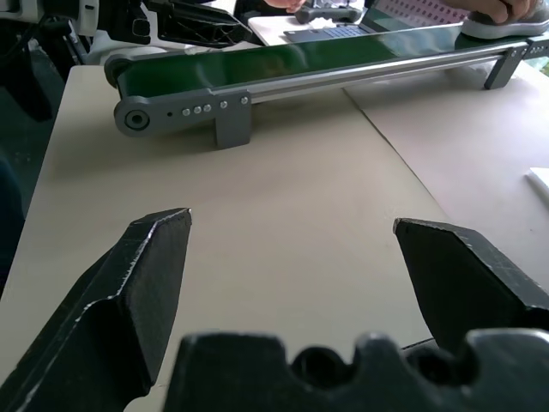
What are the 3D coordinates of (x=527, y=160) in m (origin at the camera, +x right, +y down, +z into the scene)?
(0.290, -0.051, 0.381)

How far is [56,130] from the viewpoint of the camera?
14.18 inches

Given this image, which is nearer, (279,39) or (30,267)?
(30,267)

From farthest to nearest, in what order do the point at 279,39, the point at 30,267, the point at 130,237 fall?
the point at 279,39
the point at 30,267
the point at 130,237

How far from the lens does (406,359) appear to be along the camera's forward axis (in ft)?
0.172

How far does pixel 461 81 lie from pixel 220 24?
371 millimetres

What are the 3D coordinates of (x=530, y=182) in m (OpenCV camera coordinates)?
(0.272, -0.024, 0.353)

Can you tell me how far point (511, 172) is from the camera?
0.362 m

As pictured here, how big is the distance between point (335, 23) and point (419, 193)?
0.495 m

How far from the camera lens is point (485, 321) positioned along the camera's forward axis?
66 millimetres

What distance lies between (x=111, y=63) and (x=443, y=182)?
1.118 ft

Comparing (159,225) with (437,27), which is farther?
(437,27)

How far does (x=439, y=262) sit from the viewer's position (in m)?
0.080

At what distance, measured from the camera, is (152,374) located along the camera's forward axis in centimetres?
6.7

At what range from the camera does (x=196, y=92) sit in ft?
0.978

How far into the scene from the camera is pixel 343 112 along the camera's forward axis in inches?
16.91

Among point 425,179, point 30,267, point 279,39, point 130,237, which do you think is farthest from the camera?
point 279,39

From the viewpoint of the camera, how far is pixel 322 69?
0.351m

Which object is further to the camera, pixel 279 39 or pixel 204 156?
pixel 279 39

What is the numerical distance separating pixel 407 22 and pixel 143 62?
1.616 feet

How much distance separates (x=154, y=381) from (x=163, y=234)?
31 mm

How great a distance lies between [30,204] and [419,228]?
0.317 m

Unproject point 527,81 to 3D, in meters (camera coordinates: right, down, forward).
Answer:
(0.396, -0.192, 0.521)
